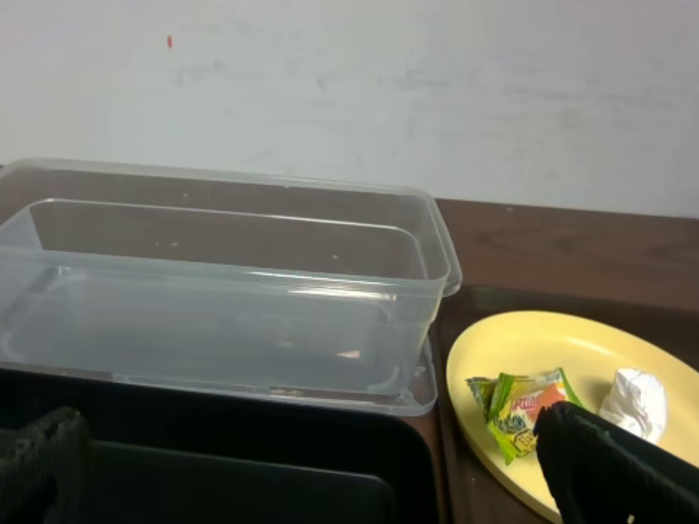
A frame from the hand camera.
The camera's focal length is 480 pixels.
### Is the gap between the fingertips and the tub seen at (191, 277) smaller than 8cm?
No

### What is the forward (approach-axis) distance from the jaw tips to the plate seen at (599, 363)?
20.9cm

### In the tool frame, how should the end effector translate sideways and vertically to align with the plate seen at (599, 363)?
Right by 21.3cm / down by 14.7cm

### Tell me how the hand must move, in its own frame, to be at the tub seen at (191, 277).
Left by 6.6cm / down by 5.1cm / forward by 16.2cm

